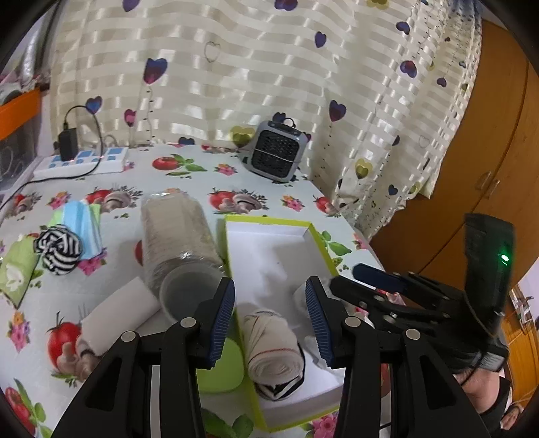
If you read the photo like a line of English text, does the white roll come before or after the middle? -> before
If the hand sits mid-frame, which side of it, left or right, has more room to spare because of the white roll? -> right
